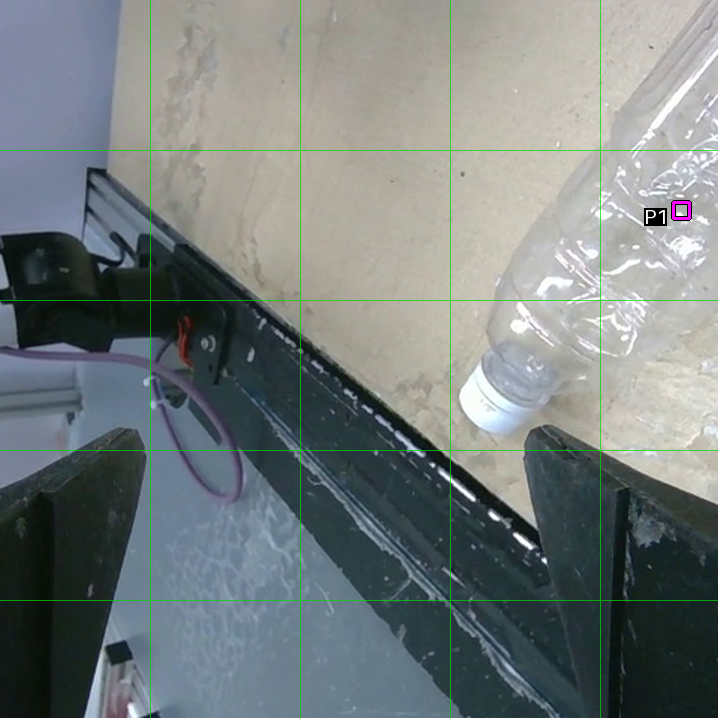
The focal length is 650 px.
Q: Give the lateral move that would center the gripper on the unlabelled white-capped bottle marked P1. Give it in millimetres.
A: 101 mm right
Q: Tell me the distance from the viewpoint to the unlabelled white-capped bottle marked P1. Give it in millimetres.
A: 186 mm
